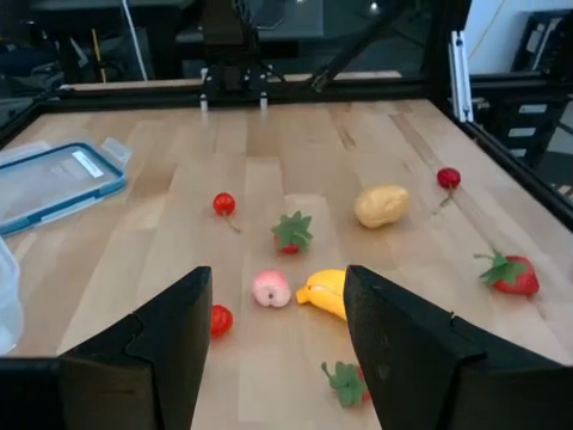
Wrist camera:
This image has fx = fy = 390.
Q1. Looking at this wrist-camera photo, should the end effector go up or down to be pointed right at the yellow toy banana?
A1. down

Q2. On which side, left or right, of the fingers is the yellow toy banana?
A2. right

Q3. how much further does the gripper need to advance to be level with the yellow toy banana
Round it.
A3. 7 inches

